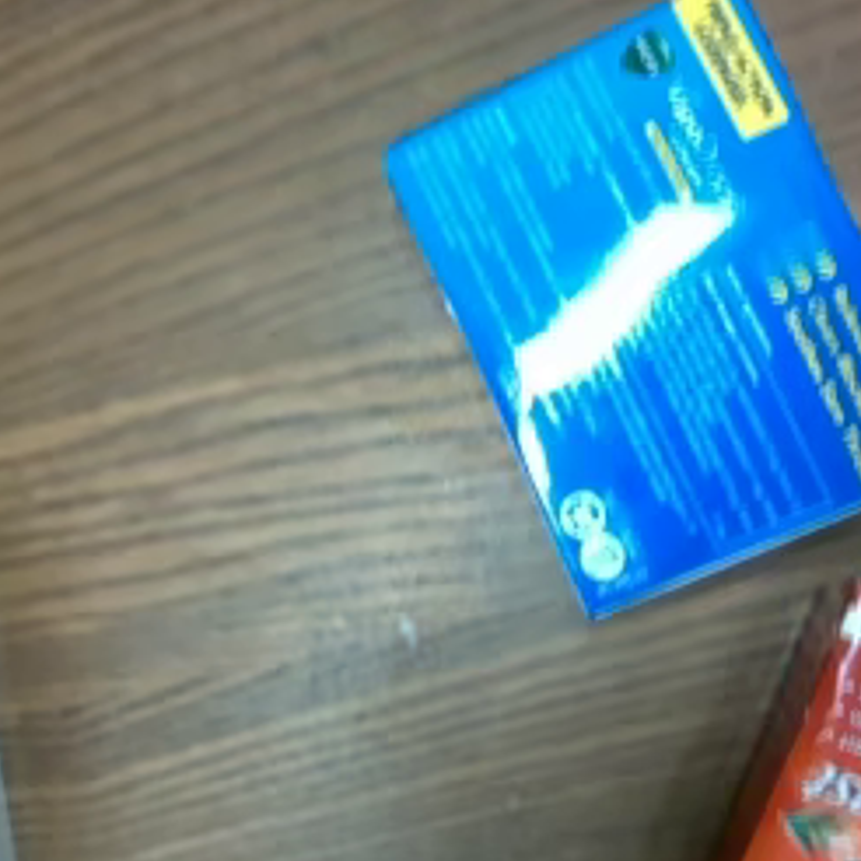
1. If x were measured rightward from the left edge, which of the blue packet at pixel 722,393 and the image centre would have the higher x, the centre or the object?
the object
2. If you pull the blue packet at pixel 722,393 toward the centre of the photo, on which side of it are you, right or left?
left
